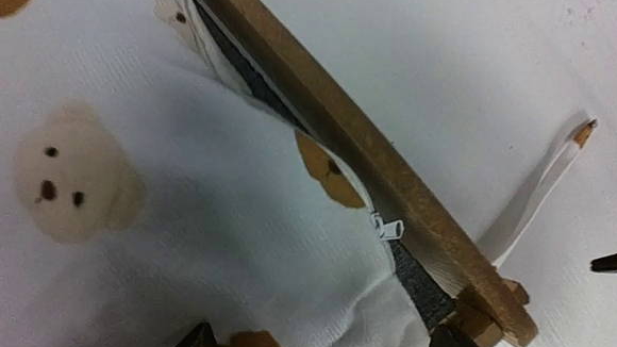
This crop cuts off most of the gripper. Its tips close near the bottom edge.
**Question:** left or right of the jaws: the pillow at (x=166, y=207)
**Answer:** left

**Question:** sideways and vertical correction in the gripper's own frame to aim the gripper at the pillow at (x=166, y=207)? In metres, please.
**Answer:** 0.046 left, 0.035 up

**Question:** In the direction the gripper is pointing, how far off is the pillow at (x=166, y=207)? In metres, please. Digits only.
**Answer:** 0.018

